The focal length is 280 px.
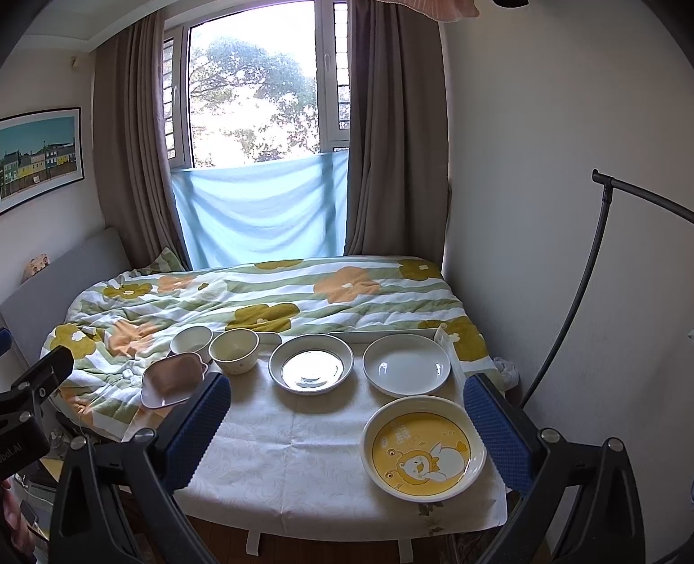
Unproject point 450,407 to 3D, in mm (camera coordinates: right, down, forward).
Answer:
(171, 204, 396)

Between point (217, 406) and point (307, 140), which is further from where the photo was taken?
point (307, 140)

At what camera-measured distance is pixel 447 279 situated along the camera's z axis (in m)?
1.481

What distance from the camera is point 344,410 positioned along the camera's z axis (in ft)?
1.458

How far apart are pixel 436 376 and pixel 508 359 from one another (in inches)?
21.96

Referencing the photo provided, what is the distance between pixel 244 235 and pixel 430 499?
168.4 cm

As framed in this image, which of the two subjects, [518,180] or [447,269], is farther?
[447,269]

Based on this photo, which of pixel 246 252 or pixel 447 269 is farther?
pixel 246 252

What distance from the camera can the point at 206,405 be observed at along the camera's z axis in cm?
8.6

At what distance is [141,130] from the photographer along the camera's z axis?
43.46 inches

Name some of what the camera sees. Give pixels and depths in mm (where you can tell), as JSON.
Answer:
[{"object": "black curved stand", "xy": [588, 278]}, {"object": "plain white plate", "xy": [406, 364], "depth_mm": 541}, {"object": "white cloth", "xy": [296, 458], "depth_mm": 356}, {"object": "flowered duvet", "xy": [264, 296], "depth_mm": 1164}, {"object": "yellow cartoon plate", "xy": [423, 447], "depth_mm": 359}]

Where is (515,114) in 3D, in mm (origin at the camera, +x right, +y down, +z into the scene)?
(552, -560, 656)

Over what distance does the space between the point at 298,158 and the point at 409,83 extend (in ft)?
2.508

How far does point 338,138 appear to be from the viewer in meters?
1.459

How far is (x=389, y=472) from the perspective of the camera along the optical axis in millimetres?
329

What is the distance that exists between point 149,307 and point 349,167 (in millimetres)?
1208

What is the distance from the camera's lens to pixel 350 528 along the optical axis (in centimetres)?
26.0

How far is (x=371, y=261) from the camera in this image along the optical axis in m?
1.385
